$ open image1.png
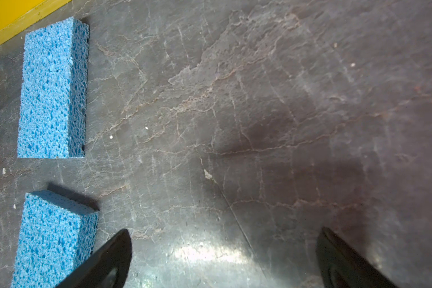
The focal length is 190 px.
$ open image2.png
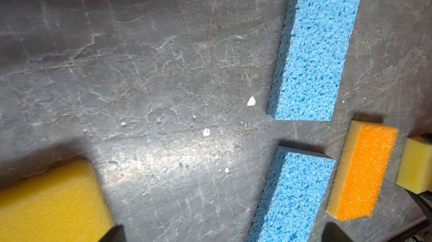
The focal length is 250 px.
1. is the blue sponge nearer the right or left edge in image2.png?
right
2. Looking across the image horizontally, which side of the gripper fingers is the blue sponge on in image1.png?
left
